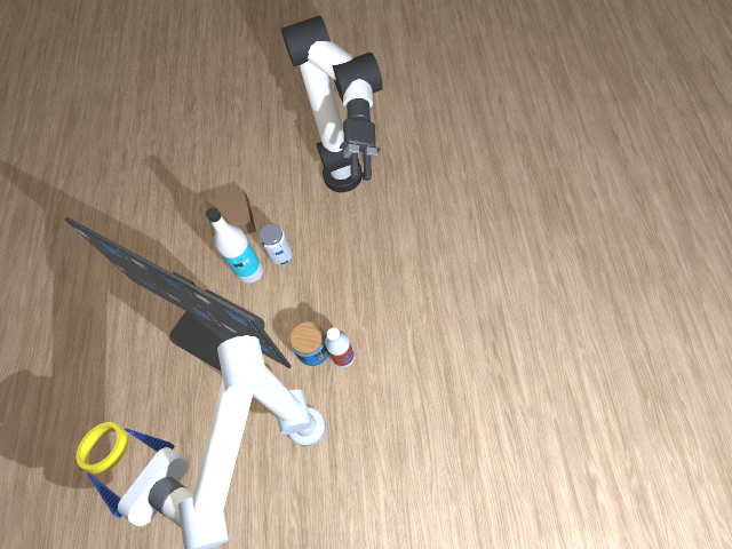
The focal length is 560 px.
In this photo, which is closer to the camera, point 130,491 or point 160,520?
point 130,491

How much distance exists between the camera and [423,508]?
48.94 inches

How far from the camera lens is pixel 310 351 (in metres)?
1.326

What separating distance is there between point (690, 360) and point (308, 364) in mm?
919

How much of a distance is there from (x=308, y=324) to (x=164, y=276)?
0.363 meters

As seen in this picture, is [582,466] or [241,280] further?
[241,280]

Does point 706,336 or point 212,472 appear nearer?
point 212,472

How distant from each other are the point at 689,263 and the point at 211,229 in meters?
1.276

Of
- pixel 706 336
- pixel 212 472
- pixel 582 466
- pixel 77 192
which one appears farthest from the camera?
pixel 77 192

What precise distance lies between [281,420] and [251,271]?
18.71 inches

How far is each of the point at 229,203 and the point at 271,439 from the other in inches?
26.59

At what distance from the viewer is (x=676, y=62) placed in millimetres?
1727

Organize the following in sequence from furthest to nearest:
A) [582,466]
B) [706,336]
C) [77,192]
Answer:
[77,192], [706,336], [582,466]

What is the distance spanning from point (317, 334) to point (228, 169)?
67.9cm

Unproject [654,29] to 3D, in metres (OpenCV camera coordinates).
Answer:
(0.931, -0.791, 1.796)

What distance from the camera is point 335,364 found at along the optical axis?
4.614ft

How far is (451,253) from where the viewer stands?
4.975 ft

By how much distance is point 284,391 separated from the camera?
3.394 ft

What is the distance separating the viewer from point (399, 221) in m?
1.578

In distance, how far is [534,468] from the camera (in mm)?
1256

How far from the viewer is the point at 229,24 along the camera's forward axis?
2.018 meters

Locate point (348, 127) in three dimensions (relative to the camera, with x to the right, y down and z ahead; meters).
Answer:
(-0.039, -0.326, 1.236)

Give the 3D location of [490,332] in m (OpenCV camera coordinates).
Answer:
(0.313, 0.146, 1.407)
